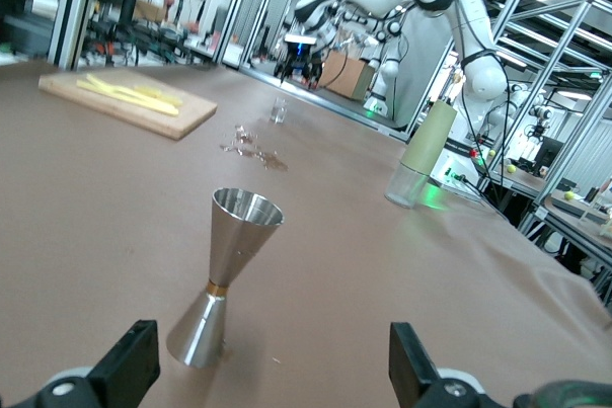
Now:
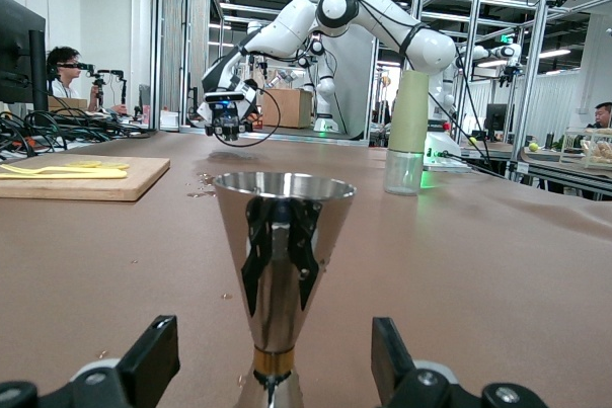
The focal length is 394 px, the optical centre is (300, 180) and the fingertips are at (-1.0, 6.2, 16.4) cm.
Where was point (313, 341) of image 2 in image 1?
[255, 288]
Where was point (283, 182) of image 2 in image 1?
[249, 205]
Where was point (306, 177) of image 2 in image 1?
[264, 203]
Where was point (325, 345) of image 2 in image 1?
[263, 295]
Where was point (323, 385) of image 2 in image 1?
[249, 316]
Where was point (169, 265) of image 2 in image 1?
[186, 204]
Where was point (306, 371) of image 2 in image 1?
[240, 303]
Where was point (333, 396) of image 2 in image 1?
[251, 324]
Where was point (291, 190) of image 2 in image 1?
[250, 214]
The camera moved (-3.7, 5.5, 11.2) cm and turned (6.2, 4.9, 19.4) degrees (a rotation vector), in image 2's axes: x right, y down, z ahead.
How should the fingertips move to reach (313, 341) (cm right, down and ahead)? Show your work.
Match in image 1: (255, 288)
Lens distortion: small
Corrected for the turn = (255, 288) rotated by (-6.2, -4.9, -19.4) degrees = (267, 351)
Parallax in x = 267 - 313 = -46 px
Pixels from centre = 267 - 300 = -33 px
Depth = (focal length · move right - pixels from centre · move ahead) / parallax = (394 · (-3.7) - (-33) · 11.2) / (-46) = (-1457.8 - (-369.6)) / (-46) = -1088.2 / (-46) = 23.7 cm
Right of the camera = (x - centre x) · depth / focal length = (313 - 300) · 23.7 / 394 = 0.8 cm
Down from the camera = (y - centre y) · depth / focal length = (341 - 180) · 23.7 / 394 = 9.7 cm
Offset = (right, down, depth) - fingertips = (0.8, 9.7, 23.7) - (-1.0, 6.2, 16.4) = (1.8, 3.5, 7.3) cm
Between the fingers? no
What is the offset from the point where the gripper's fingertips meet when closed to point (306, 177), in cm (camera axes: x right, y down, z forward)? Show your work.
Match in image 1: (264, 203)
Lens distortion: small
Corrected for the turn = (264, 203) rotated by (-6.2, -4.9, -19.4) degrees = (247, 263)
Parallax in y = 263 - 177 = 86 px
Pixels from centre = 263 - 180 = 83 px
Depth = (focal length · move down - pixels from centre · move ahead) / parallax = (394 · 5.5 - 83 · 11.2) / 86 = (2167 - 929.6) / 86 = 1237.4 / 86 = 14.4 cm
Right of the camera = (x - centre x) · depth / focal length = (306 - 300) · 14.4 / 394 = 0.2 cm
Down from the camera = (y - centre y) · depth / focal length = (177 - 180) · 14.4 / 394 = -0.1 cm
Offset = (right, down, depth) - fingertips = (0.2, -0.1, 14.4) - (-1.0, 6.2, 16.4) = (1.2, -6.3, -2.0) cm
Between the fingers? no
